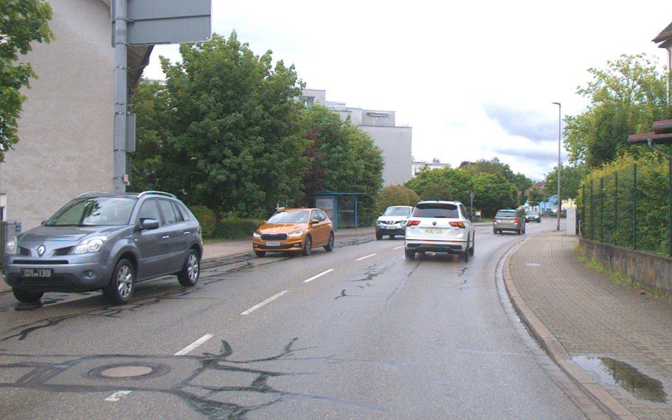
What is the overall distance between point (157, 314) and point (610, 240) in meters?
11.7

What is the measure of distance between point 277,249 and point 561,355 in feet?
51.3

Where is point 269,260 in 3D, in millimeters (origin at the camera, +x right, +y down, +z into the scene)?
(-1868, 1355, 20802)

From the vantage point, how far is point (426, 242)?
2002 cm

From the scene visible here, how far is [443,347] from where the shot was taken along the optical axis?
812 cm

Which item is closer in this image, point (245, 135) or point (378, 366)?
point (378, 366)

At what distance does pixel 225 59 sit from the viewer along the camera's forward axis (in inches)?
1333

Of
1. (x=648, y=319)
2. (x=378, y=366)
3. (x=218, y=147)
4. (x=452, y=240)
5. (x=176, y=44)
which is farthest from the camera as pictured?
(x=218, y=147)

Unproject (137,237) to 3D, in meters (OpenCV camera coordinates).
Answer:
(-3.19, 0.41, 11.80)

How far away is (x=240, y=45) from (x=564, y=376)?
28.8 metres

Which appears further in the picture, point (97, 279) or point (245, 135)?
point (245, 135)

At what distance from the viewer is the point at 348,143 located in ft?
164

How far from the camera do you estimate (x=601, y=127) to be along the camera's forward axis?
48.5 m

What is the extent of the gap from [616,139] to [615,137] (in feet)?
0.79

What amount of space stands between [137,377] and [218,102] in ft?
89.4

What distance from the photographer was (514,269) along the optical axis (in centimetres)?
1784

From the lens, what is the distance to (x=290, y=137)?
3403 cm

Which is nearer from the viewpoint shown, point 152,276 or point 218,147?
point 152,276

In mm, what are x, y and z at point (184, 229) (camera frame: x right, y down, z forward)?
(-2750, 345, 13385)

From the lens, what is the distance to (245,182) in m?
31.7

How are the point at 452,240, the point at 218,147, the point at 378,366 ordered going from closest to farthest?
the point at 378,366, the point at 452,240, the point at 218,147

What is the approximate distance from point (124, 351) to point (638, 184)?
11069 mm

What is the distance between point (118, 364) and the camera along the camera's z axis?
6.93 meters
